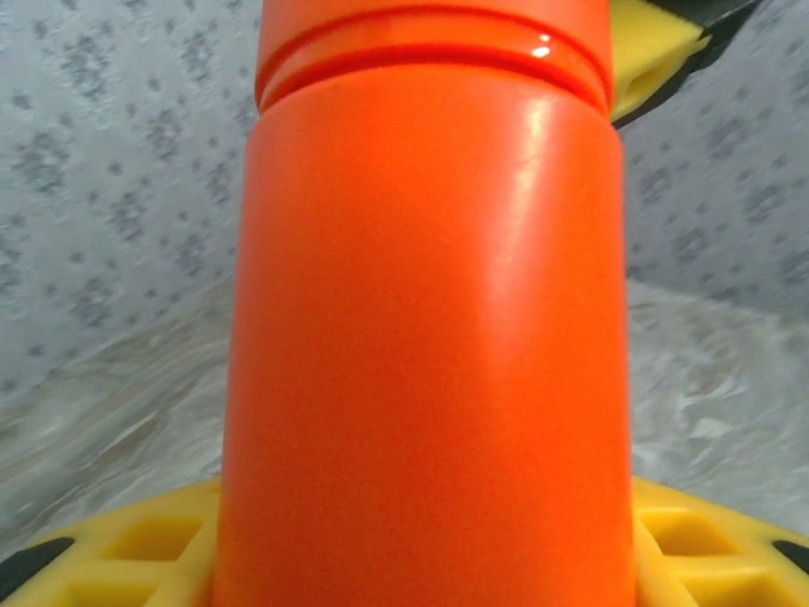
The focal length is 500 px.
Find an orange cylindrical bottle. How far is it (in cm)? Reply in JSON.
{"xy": [427, 443], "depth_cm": 4.8}
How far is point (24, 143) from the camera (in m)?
0.378
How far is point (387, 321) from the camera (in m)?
0.049
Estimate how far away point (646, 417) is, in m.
0.396
